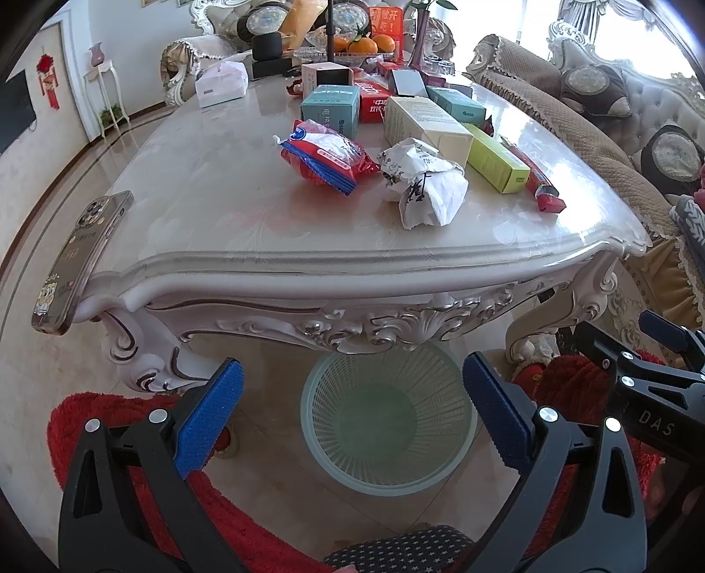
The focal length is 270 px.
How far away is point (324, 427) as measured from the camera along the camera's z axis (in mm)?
394

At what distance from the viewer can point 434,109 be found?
7.84 inches

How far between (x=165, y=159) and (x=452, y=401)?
20.73 inches

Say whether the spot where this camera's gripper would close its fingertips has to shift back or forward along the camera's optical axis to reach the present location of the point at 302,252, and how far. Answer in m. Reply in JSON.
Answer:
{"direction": "forward", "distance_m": 0.029}

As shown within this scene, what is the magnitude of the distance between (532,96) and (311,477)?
148.6 centimetres

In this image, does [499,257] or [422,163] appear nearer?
[422,163]

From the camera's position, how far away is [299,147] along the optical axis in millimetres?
159

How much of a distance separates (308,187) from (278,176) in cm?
3.2

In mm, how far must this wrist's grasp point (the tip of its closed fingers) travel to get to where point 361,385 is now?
414

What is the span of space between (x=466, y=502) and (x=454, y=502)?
0.100ft

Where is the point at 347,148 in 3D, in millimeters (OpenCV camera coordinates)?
(-3, -97, 173)

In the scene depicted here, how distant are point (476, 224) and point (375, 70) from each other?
0.427m

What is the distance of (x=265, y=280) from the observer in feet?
0.516

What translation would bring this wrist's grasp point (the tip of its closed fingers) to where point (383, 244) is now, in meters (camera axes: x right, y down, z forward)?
(0.019, -0.060, 0.033)

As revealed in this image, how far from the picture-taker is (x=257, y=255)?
15.7 cm

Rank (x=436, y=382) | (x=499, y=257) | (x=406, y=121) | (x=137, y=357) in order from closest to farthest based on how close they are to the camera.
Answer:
(x=499, y=257), (x=406, y=121), (x=137, y=357), (x=436, y=382)

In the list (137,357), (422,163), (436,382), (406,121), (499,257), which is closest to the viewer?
(422,163)

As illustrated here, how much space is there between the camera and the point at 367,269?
160 millimetres

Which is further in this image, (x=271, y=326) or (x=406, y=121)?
(x=271, y=326)

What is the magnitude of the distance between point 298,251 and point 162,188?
17.5cm

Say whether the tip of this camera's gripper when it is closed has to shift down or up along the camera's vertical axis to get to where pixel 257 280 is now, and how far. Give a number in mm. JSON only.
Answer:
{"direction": "up", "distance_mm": 39}

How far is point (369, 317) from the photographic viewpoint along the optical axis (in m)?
0.261

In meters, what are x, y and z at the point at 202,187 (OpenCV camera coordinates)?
(-0.131, -0.087, 0.200)

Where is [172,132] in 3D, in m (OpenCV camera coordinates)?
(-0.272, -0.233, 0.295)

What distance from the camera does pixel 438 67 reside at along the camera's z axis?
0.513 metres

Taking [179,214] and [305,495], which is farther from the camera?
[305,495]

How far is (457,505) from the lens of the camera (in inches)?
16.35
